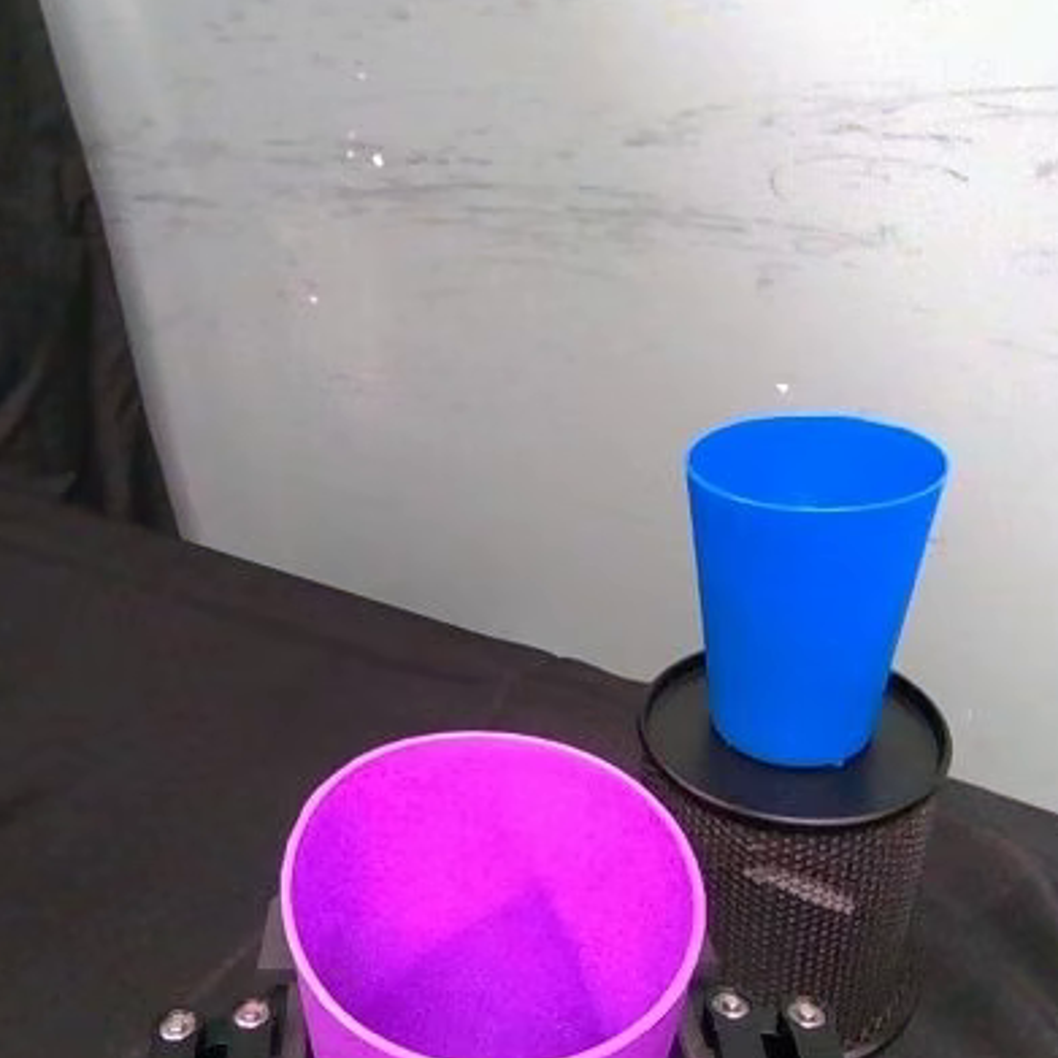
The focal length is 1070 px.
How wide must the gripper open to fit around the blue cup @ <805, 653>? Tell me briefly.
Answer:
About 5.3 centimetres.
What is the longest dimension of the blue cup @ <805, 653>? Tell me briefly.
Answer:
Around 9.7 centimetres long.
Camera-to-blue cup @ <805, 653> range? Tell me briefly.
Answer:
The camera is 26.9 centimetres from the blue cup @ <805, 653>.
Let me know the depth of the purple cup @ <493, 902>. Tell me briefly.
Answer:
It's roughly 16.3 centimetres from the lens.
